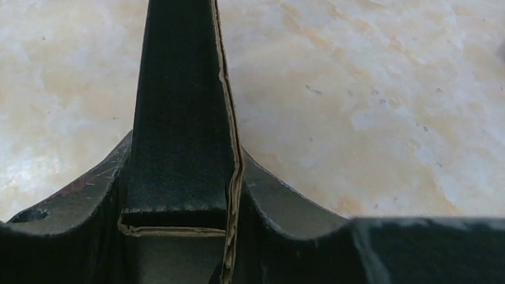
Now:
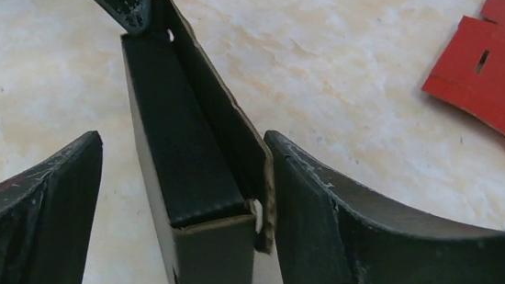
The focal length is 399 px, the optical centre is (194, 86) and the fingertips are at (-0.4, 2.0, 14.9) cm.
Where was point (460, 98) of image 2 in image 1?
out of view
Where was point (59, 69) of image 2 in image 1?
[101, 17]
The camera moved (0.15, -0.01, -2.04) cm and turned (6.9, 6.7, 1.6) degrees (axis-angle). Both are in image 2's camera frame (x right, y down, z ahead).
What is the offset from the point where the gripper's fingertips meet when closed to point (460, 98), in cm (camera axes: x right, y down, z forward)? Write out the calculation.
Match in image 1: out of view, so can't triangulate
Depth by eye ≈ 28.2 cm
Right of the camera ≈ 19.1 cm
Down from the camera ≈ 0.9 cm
Offset = (right, down, depth) − fingertips = (19.1, 0.9, 28.2) − (-0.4, 2.0, 14.9) = (19.5, -1.1, 13.3) cm
Would the fingertips close on that exact spot? no
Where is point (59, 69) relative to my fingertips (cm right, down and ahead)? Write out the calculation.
Match in image 1: (101, 17)
Lens distortion: small
Corrected for the turn = (101, 17) rotated by (-6.9, -6.7, -1.6) degrees = (50, 68)
Shift in x = 50 − 59 = -9 px, too small to triangulate
Depth by eye ≈ 29.7 cm
Right of the camera = (x − centre x) × depth / focal length = (59 − 194) × 29.7 / 399 = -10.0 cm
Down from the camera = (y − centre y) × depth / focal length = (69 − 86) × 29.7 / 399 = -1.3 cm
Offset = (right, down, depth) − fingertips = (-10.0, -1.3, 29.7) − (-0.4, 2.0, 14.9) = (-9.6, -3.3, 14.8) cm
Would the fingertips close on that exact spot? no
